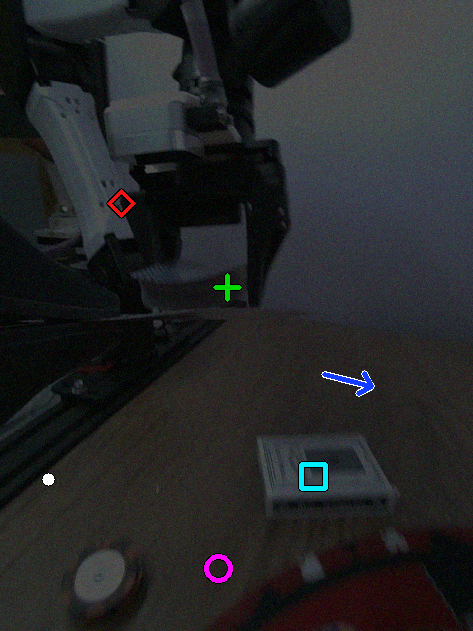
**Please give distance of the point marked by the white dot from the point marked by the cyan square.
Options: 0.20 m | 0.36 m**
0.20 m

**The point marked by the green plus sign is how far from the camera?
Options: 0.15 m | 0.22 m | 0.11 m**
0.22 m

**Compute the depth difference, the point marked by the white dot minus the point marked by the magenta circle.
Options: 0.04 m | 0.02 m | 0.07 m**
0.07 m

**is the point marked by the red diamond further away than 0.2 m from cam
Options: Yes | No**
Yes

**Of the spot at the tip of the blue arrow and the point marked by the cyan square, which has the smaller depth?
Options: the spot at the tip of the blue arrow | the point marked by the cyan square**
the point marked by the cyan square

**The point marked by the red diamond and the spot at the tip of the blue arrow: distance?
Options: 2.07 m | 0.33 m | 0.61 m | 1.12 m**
0.33 m

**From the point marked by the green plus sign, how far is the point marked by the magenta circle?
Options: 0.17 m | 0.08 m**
0.17 m

